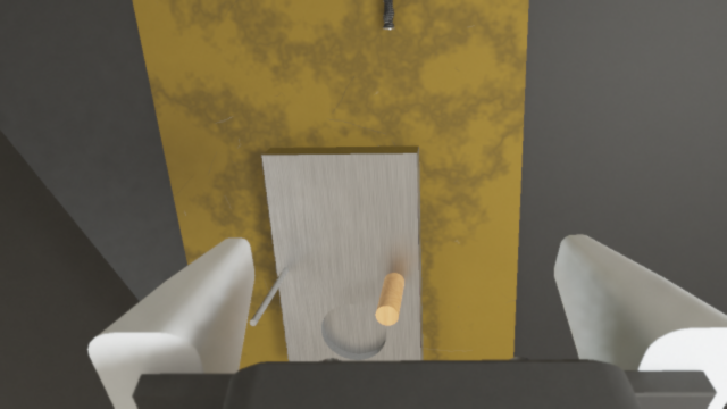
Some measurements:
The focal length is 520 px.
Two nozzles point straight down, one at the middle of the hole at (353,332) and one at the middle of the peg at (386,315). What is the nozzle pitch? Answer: 5.6 cm
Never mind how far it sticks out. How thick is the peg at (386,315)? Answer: 1.5 cm
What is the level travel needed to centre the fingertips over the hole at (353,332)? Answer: 17.6 cm
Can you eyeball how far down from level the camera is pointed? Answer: 66°
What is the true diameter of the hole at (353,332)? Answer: 5.0 cm
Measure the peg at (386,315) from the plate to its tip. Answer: 4.3 cm
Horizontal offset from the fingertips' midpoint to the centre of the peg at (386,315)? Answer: 12.3 cm
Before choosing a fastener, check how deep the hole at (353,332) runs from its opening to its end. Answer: 0.8 cm
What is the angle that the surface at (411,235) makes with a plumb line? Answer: 89°
